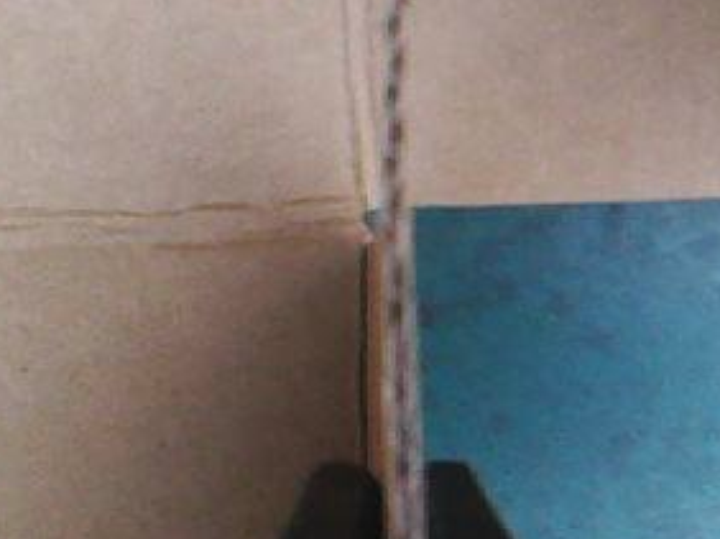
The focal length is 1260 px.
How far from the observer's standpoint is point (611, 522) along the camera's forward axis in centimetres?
15.9

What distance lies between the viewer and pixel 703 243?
0.152 m

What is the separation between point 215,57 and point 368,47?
1.9cm

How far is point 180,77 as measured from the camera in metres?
0.152

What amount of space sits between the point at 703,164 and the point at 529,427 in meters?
0.039

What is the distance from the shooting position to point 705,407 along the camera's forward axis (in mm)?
155

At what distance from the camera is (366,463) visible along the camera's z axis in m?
0.155

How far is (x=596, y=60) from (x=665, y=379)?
0.132 feet

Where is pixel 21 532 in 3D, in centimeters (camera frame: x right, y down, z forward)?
(-4.2, 3.3, 16.0)

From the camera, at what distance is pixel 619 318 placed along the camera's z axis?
154 millimetres

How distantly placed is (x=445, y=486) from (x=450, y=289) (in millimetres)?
45

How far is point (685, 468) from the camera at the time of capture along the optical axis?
6.17 inches

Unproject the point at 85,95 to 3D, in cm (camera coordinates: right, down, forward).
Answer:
(-3.3, -2.1, 15.4)

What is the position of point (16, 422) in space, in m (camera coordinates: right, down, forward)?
(-0.043, 0.019, 0.158)

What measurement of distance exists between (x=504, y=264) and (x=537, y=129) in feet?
0.056

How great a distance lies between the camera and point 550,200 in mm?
151

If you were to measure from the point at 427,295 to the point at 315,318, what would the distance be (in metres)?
0.014

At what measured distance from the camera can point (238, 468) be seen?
156mm
